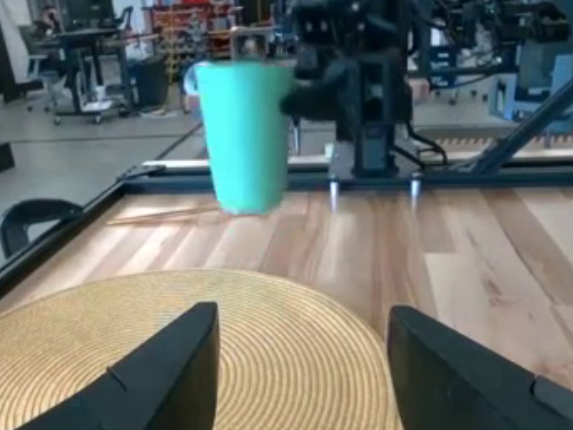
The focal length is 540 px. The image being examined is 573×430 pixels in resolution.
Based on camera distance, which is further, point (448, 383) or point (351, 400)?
point (351, 400)

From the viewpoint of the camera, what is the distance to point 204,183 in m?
0.786

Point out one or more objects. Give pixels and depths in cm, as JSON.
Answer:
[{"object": "cup", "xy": [248, 133], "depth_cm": 44.3}, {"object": "placemat", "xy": [278, 385], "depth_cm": 36.3}]

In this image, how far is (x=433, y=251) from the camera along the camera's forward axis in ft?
1.821

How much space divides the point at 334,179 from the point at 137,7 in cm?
473.4

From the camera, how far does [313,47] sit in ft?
1.722

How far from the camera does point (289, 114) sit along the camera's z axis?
45.8 cm

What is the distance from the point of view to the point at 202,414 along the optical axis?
0.085 m

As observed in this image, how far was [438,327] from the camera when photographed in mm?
95

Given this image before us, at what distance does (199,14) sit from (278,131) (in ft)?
15.893

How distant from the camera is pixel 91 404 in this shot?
6.3cm

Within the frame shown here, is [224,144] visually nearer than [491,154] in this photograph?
Yes

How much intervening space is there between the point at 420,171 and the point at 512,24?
1.171 metres

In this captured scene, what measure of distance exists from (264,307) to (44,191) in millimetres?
3497

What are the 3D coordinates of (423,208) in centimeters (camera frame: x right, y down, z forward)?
(16.8, -0.8, 67.5)

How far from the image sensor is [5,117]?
16.550 ft

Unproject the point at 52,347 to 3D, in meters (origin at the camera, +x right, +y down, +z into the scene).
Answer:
(-0.188, 0.106, 0.421)

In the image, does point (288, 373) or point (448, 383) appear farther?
point (288, 373)
